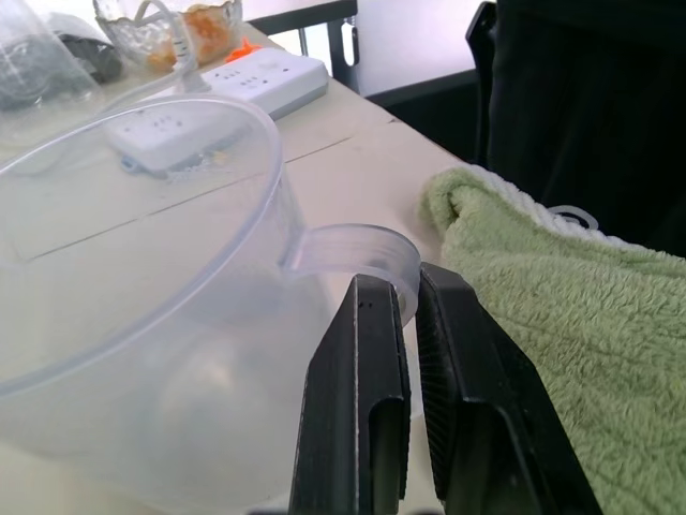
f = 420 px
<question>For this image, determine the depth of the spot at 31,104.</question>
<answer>0.385 m</answer>
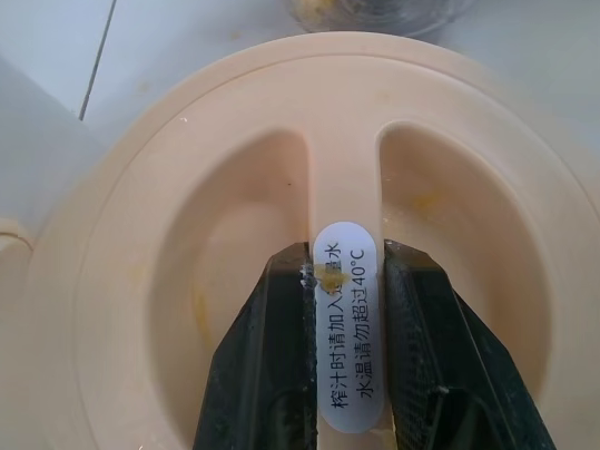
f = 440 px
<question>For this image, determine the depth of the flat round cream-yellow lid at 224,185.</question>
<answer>0.111 m</answer>
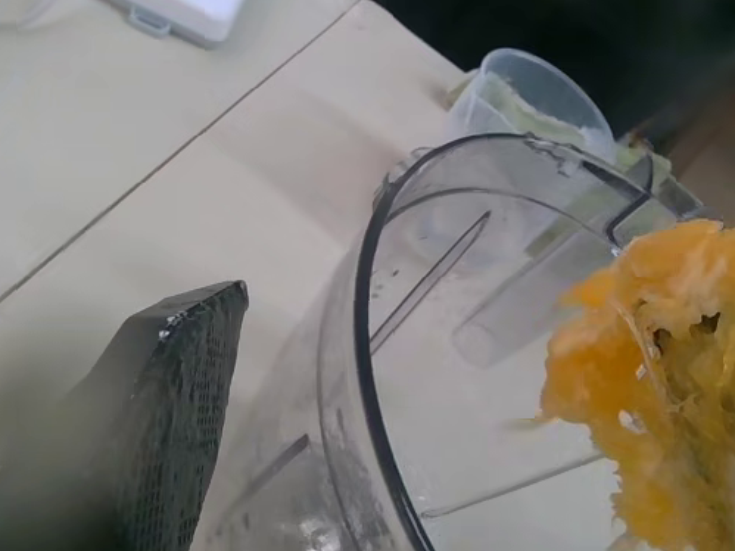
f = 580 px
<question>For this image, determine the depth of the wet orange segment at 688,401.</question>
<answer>0.086 m</answer>
